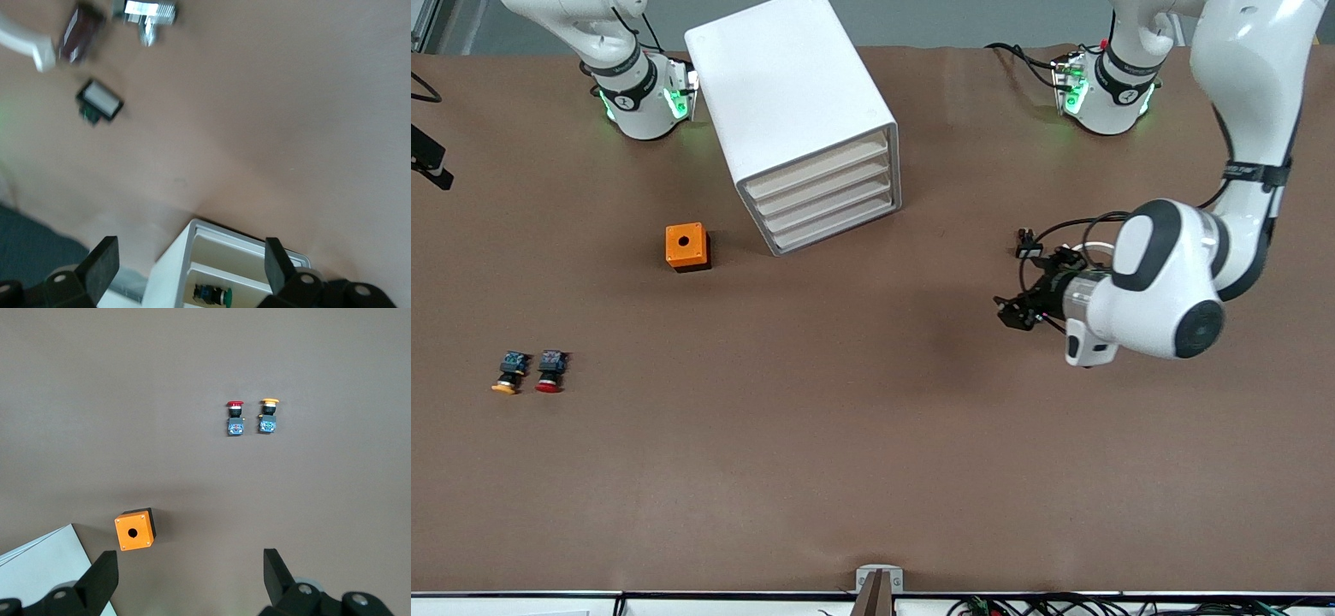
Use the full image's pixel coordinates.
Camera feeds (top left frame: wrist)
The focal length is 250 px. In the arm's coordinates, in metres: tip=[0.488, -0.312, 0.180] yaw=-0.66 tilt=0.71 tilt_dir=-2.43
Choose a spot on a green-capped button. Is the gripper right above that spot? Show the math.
Green-capped button: at (211, 294)
Going straight down, the gripper lands at: (223, 99)
Gap right in the image ≈ -0.002 m
Gap up in the image ≈ -0.415 m
Image right, in the arm's axes = (cos(yaw), sin(yaw)) = (cos(-0.66), sin(-0.66)) = (0.790, -0.613)
Image up, in the arm's axes = (-sin(yaw), cos(yaw)) = (0.613, 0.790)
Move = gap right * image right + gap up * image up = -0.002 * (0.790, -0.613) + (-0.415) * (0.613, 0.790) = (-0.256, -0.327) m
New position = tip + move = (0.488, -0.312) + (-0.256, -0.327) = (0.232, -0.639) m
Length of the move = sqrt((-0.256)^2 + (-0.327)^2) = 0.415 m
Lined up (within 0.02 m)? 0.415 >= 0.02, so no
